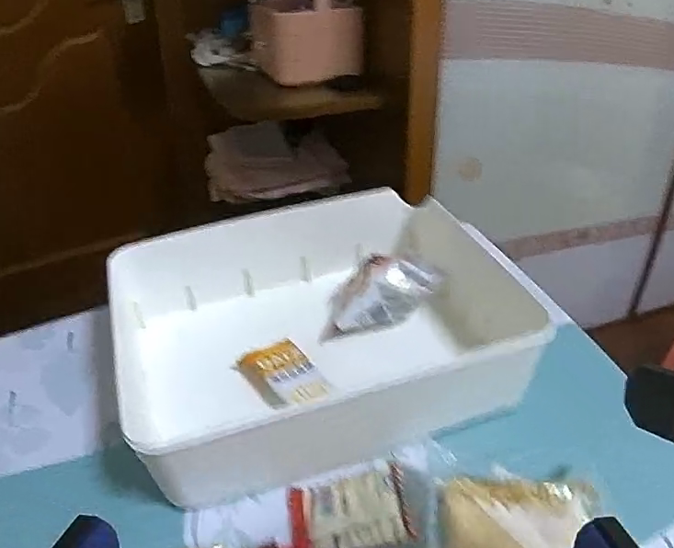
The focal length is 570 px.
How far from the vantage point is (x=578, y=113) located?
1.079 meters

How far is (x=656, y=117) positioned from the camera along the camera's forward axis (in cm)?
114.9

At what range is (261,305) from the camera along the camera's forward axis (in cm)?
55.7

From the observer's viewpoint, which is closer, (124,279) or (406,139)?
(124,279)

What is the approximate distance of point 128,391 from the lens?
1.174 feet

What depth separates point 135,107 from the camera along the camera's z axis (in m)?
1.384

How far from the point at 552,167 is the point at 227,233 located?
85.2 cm

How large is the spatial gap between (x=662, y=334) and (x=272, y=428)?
155.0 cm

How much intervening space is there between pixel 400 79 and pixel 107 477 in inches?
31.23

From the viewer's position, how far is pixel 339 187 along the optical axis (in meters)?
1.286

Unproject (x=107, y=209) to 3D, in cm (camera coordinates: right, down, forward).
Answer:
(-64.3, -19.9, 150.1)

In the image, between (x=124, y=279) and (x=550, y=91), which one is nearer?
(x=124, y=279)

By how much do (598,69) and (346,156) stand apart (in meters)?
0.589

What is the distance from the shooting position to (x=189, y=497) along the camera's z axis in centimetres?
35.6

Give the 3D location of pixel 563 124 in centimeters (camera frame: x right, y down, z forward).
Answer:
(46.2, -32.3, 108.2)

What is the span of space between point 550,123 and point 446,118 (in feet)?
0.810

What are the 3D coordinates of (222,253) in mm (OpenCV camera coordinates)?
(-108, -21, 534)

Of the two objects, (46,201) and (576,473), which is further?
(46,201)

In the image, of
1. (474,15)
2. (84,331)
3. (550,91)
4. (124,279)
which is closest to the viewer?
(124,279)

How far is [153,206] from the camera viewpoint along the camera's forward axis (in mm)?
1553

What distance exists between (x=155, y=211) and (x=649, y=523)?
1.477 metres

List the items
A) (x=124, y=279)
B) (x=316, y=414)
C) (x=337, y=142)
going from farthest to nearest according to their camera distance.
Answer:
(x=337, y=142) → (x=124, y=279) → (x=316, y=414)

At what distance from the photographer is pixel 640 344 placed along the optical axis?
4.807 ft
